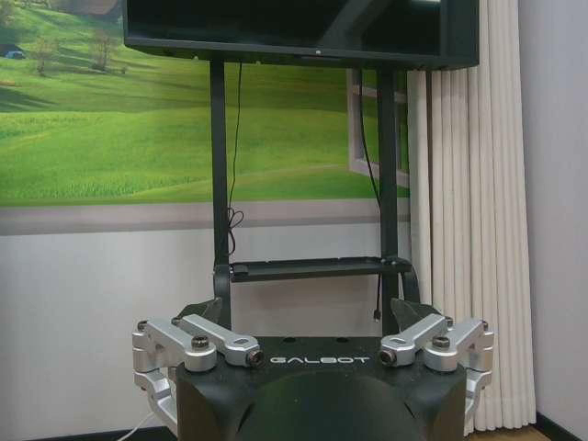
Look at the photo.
**Question:** How far off is the spot at pixel 218,57 from whoever took this picture? A rough figure will do. Answer in a sentence.
**Answer:** In this image, the depth of the spot at pixel 218,57 is roughly 0.95 m.

**Question:** how far is it the spot at pixel 304,216 to the spot at pixel 153,141
A rough figure will do. Answer in a sentence.
**Answer:** The actual distance between the spot at pixel 304,216 and the spot at pixel 153,141 is close to 0.54 m.

**Question:** Distance, the spot at pixel 218,57 to the spot at pixel 416,149? A rough figure will do. Answer in a sentence.
**Answer:** Between the spot at pixel 218,57 and the spot at pixel 416,149, the distance is 0.65 m.

